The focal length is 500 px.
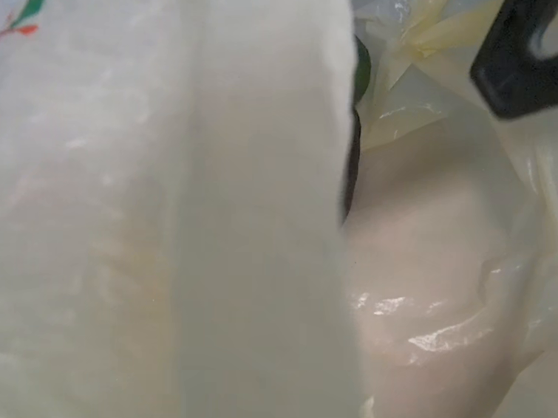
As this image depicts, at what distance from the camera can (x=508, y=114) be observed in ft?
0.299

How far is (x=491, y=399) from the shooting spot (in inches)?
8.81

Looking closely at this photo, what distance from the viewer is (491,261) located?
259 mm

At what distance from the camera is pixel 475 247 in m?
0.266

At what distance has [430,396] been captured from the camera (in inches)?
8.87

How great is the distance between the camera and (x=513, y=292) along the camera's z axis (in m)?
0.249

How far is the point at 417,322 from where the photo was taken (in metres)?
0.241

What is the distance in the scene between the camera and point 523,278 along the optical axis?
253 millimetres

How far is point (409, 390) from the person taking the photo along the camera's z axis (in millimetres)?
227
